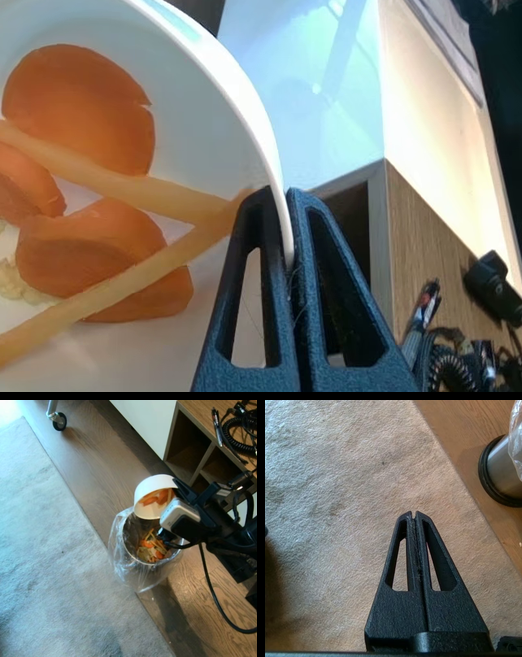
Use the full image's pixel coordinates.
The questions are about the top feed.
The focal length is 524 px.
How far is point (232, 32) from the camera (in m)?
0.967
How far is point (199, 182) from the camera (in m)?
0.151
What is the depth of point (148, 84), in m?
0.141
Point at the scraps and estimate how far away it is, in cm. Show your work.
Pixel: (77, 111)
Opposite edges: (33, 51), (119, 321)
Apparent span = √((119 - 33)² + (321 - 51)²) = 283 px
Physical span ≈ 8.4 cm
Distance from the camera = focal length × physical span / apparent span = 524 × 8.4 / 283 = 15.6 cm
